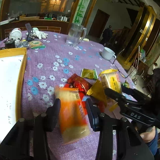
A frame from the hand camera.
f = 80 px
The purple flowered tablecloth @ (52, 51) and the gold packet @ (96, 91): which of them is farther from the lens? the purple flowered tablecloth
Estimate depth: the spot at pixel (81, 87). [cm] approximately 21.1 cm
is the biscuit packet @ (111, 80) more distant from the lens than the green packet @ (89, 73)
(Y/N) N
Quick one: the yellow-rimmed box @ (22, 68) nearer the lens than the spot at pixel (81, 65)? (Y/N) Y
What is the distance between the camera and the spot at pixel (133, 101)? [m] approximately 0.118 m
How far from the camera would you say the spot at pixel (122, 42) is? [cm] approximately 263.1 cm
